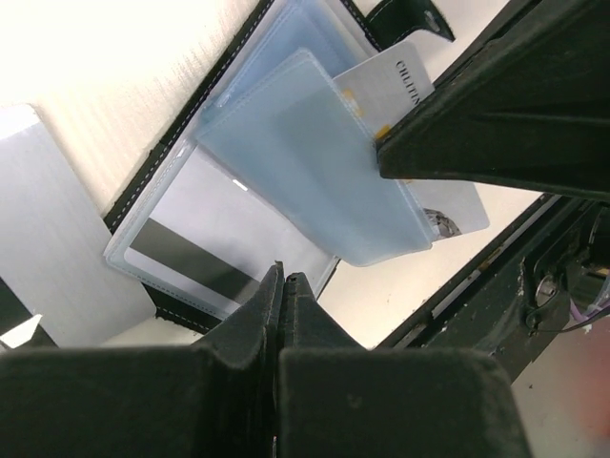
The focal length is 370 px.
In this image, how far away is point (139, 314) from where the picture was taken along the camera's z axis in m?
0.15

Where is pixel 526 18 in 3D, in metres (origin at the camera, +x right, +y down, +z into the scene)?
(0.057, -0.056, 0.096)

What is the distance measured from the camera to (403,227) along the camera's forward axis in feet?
0.52

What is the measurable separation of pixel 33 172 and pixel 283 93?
0.09 metres

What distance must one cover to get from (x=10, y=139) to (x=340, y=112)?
0.11 m

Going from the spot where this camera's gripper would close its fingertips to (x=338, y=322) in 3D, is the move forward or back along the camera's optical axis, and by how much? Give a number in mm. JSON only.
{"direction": "forward", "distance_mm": 63}

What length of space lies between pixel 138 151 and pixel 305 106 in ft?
0.21

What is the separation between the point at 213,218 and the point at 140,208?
0.03 m

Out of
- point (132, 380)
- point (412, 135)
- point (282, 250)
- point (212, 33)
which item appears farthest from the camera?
point (282, 250)

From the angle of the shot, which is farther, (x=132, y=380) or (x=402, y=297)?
(x=402, y=297)

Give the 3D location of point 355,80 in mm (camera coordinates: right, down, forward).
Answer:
(16, -49, 120)

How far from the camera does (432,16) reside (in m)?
0.18

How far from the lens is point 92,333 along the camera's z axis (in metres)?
0.14

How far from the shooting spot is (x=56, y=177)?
126 mm

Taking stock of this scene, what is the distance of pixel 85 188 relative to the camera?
13.2 cm

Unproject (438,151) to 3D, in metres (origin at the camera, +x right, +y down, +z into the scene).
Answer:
(0.044, -0.027, 0.123)

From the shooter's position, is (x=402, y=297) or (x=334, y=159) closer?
(x=334, y=159)

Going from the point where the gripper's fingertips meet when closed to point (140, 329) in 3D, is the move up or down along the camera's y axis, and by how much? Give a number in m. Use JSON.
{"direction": "down", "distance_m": 0.021}

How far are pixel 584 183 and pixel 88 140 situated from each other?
0.531 feet

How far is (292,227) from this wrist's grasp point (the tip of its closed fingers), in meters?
0.03

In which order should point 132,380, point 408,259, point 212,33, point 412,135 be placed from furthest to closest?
1. point 408,259
2. point 212,33
3. point 412,135
4. point 132,380

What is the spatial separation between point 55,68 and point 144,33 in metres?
0.03

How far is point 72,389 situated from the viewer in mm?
32

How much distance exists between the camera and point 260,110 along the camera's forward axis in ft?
0.41

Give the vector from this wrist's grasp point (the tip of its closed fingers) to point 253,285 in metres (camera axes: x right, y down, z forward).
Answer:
(-0.018, 0.005, 0.021)

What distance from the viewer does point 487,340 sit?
300 mm

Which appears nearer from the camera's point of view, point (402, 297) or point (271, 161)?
point (271, 161)
